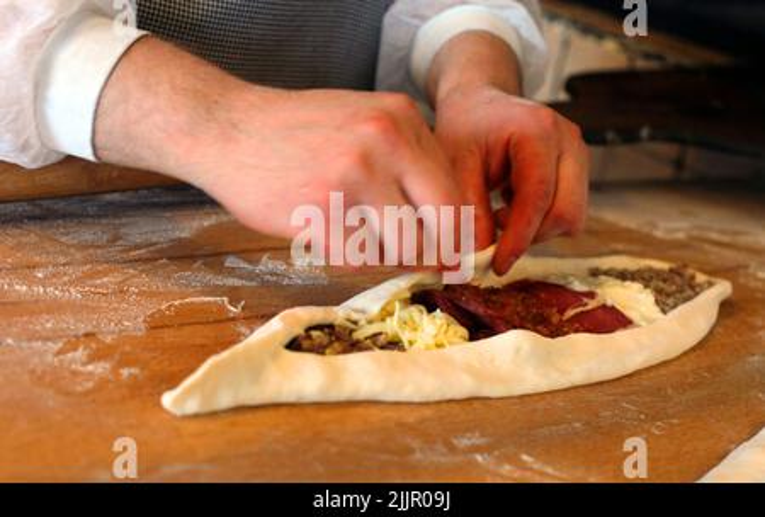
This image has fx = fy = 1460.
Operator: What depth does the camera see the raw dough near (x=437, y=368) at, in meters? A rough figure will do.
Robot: approximately 0.76 m
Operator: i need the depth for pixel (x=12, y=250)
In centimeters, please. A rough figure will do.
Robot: approximately 85 cm
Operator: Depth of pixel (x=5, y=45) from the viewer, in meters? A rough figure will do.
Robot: approximately 0.77 m
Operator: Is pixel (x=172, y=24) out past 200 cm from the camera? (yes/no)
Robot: no
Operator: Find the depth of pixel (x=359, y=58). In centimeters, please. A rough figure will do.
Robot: approximately 105 cm
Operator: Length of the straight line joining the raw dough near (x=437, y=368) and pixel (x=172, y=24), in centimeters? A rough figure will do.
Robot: approximately 29 cm
